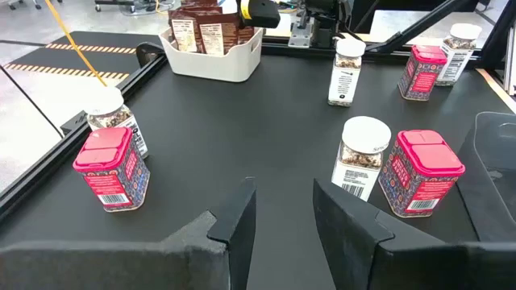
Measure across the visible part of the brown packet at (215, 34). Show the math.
Real size ≈ 6.9 cm
Edge pixels: (202, 36), (237, 33)
Size in the image = sqrt((237 - 202)^2 + (36 - 33)^2) = 35 px
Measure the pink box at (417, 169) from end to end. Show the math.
Real size ≈ 9.5 cm
Edge pixels: (390, 205), (442, 138)
Size in the image = sqrt((442 - 390)^2 + (205 - 138)^2) = 85 px
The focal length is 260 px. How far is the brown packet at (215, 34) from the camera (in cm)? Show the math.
Distance from the camera = focal length * real size / size in the image = 260 * 6.9 / 35 = 51.3 cm
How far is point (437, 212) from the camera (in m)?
0.31
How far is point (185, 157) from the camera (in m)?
0.38
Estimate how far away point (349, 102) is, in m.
0.46
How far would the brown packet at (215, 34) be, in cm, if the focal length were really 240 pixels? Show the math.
Distance from the camera = focal length * real size / size in the image = 240 * 6.9 / 35 = 47.3 cm
